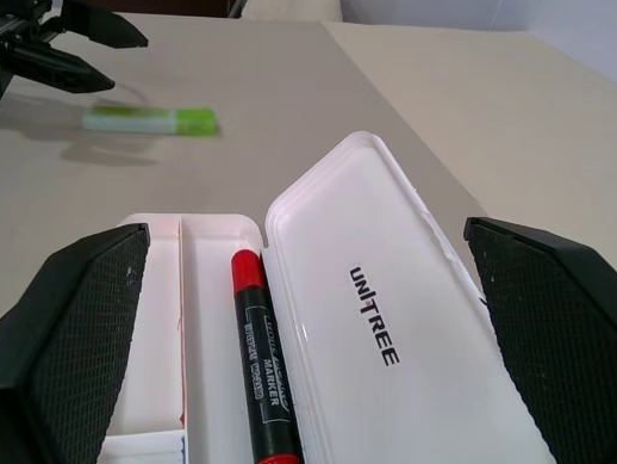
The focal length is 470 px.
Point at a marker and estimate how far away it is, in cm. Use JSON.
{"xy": [266, 382], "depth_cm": 21.7}
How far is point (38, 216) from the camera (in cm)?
31.6
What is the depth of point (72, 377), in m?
0.065
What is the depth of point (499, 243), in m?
0.089
